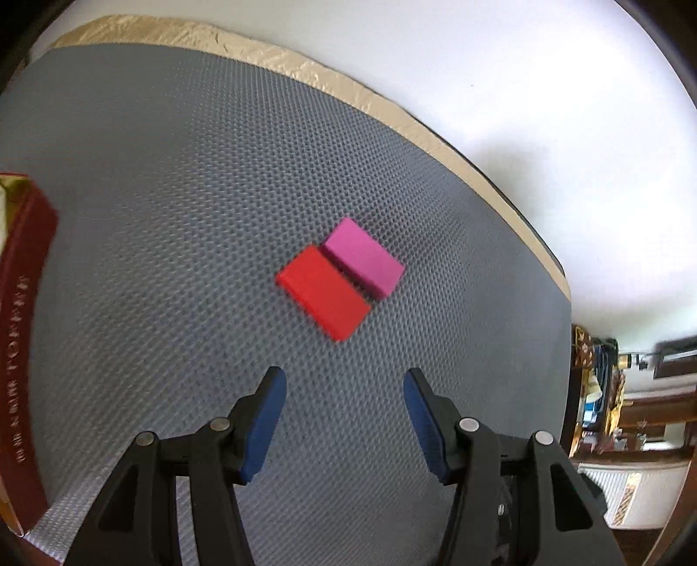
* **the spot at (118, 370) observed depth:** 11.7 cm
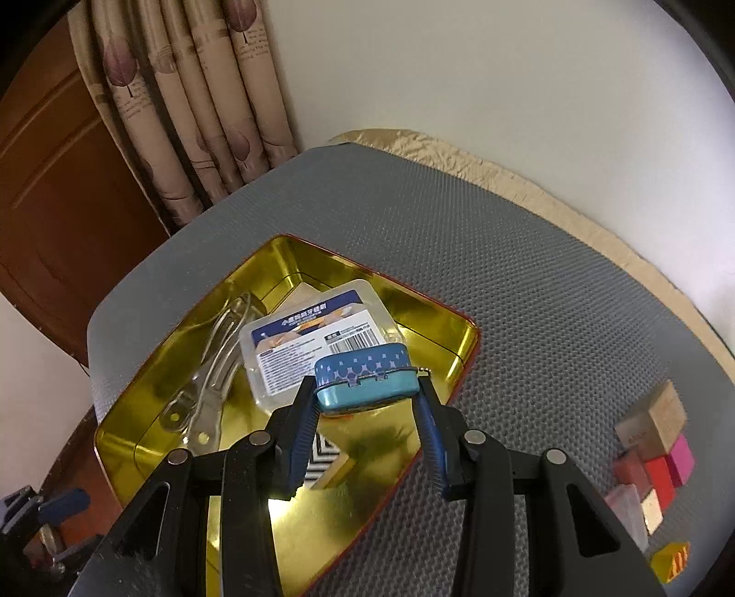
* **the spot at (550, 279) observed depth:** 21.8 cm
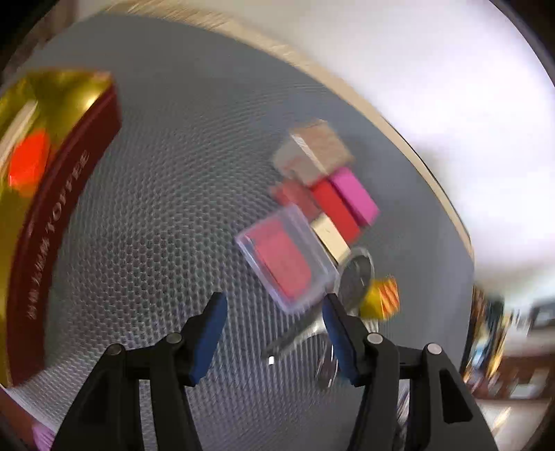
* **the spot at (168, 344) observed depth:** 6.8 cm
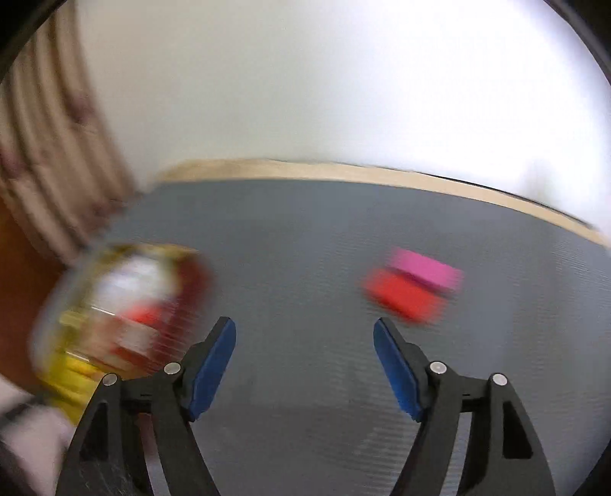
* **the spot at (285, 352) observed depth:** 18.0 cm
